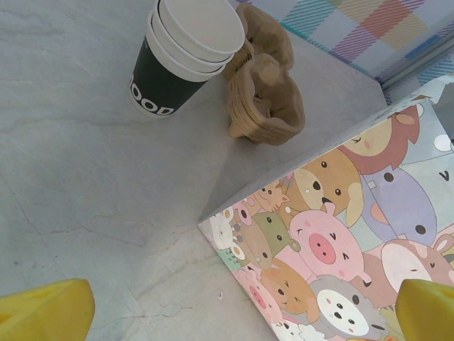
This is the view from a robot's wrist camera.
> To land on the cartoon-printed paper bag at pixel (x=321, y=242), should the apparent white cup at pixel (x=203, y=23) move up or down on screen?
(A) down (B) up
A
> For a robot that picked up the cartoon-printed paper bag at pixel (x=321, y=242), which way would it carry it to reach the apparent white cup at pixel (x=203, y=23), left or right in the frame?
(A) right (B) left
B
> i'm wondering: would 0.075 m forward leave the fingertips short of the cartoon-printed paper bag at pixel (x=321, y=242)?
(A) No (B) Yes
B
